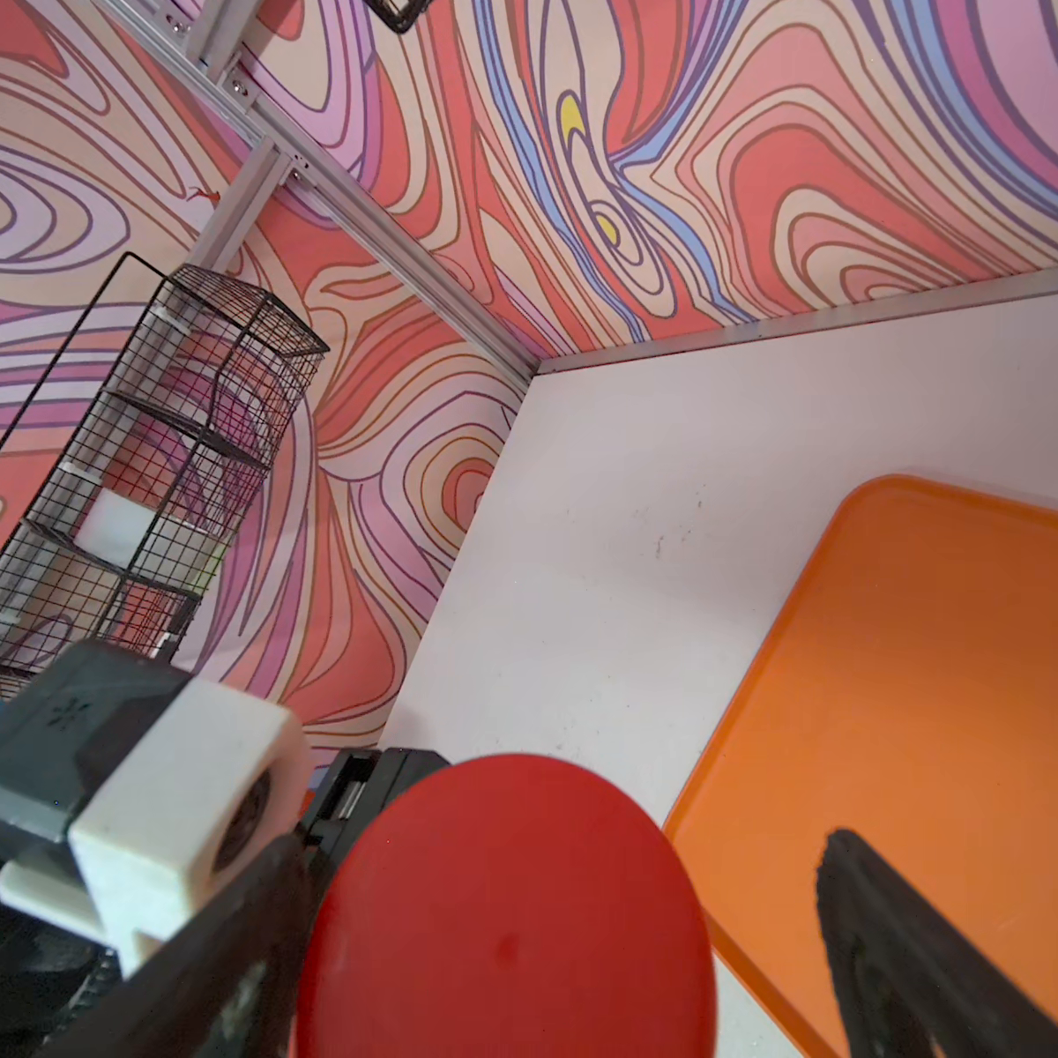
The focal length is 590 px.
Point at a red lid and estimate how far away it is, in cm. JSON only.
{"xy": [512, 920], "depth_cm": 7.9}
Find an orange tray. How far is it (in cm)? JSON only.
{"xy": [1024, 681], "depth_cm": 32.6}
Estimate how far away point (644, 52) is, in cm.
42.9
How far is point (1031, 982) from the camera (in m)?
0.28
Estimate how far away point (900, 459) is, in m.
0.43
